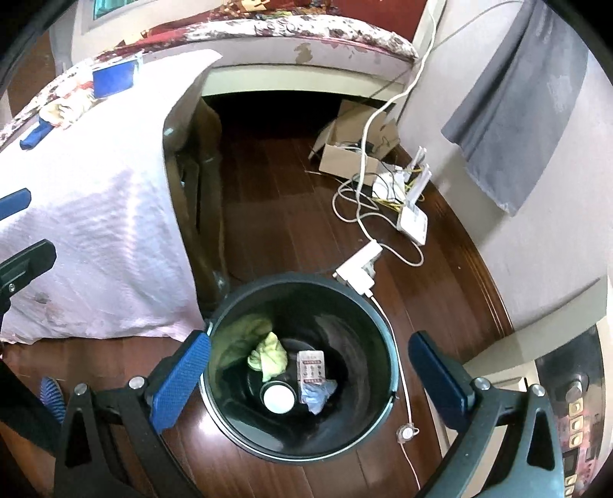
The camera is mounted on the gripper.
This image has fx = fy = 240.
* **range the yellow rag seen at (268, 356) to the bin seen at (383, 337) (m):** 0.240
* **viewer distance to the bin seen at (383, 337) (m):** 0.282
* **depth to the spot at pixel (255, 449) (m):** 0.189
